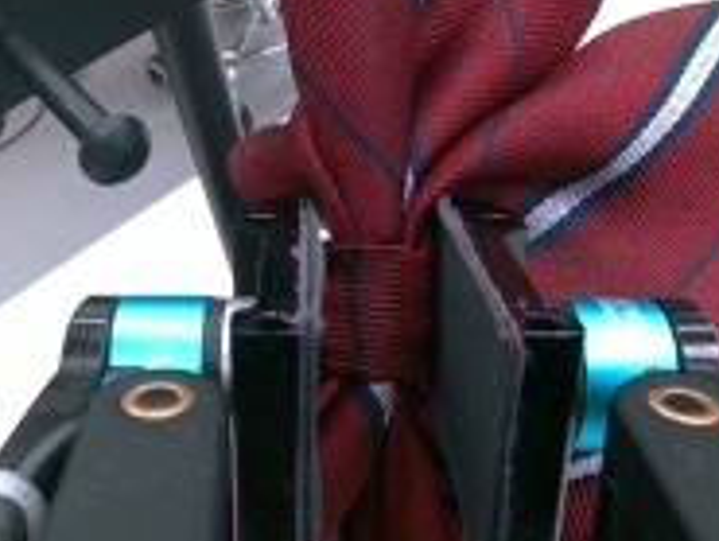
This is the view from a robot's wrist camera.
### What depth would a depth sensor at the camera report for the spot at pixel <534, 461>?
0.08m

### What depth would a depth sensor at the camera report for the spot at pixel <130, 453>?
0.06m

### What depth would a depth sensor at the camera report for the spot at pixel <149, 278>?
0.35m

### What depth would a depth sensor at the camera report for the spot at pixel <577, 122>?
0.10m

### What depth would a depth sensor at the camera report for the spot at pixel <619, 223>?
0.11m

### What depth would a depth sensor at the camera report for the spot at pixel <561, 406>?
0.08m

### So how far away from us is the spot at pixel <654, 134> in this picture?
0.11m

